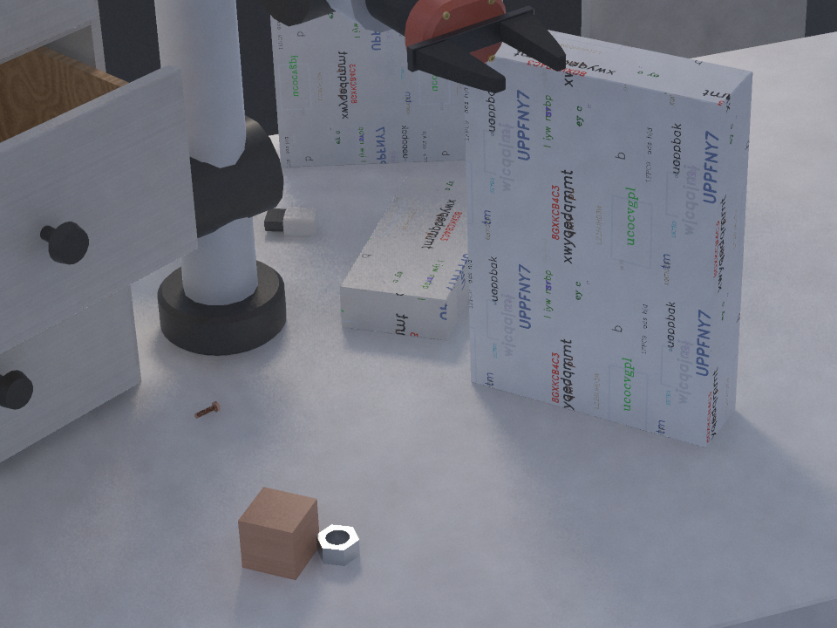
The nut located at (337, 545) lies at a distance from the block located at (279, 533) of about 0.05 m.
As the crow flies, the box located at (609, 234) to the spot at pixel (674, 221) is 0.05 m.
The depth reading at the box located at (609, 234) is 1.59 m.
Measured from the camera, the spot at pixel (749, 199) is 1.94 m away.
